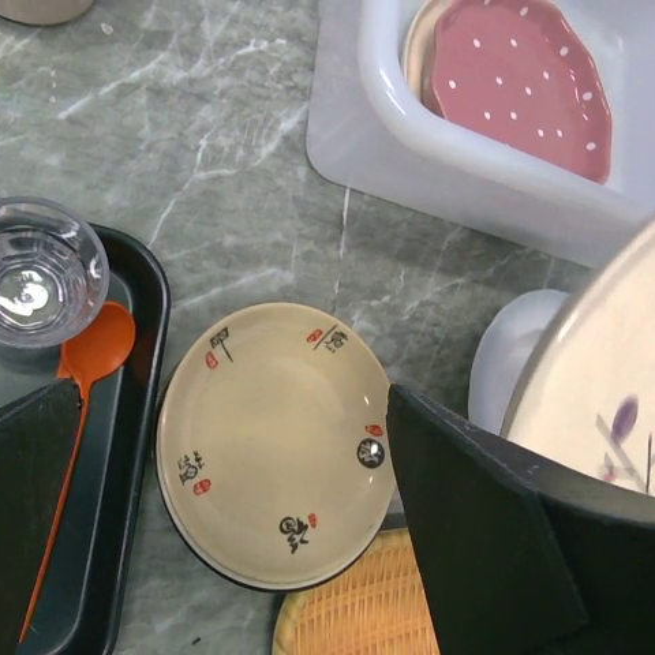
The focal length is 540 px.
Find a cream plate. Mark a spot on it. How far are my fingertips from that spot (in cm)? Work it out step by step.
Where the fingertips would meet: at (231, 394), depth ≈ 14.9 cm
Cream plate: at (277, 478), depth ≈ 30.6 cm
Forward = object depth - fingertip depth = 30.6 - 14.9 = 15.7 cm
Right of the fingertips ≈ 2.0 cm
Down from the fingertips ≈ 6.7 cm
Total distance = √(forward² + right² + down²) = √(15.7² + 2.0² + 6.7²) = 17.2 cm
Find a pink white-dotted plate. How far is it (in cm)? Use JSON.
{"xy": [515, 78], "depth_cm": 42.7}
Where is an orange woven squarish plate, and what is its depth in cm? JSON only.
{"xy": [371, 610], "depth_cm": 33.6}
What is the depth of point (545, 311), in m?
0.40
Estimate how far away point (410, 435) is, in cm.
12.6
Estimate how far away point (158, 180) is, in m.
0.32
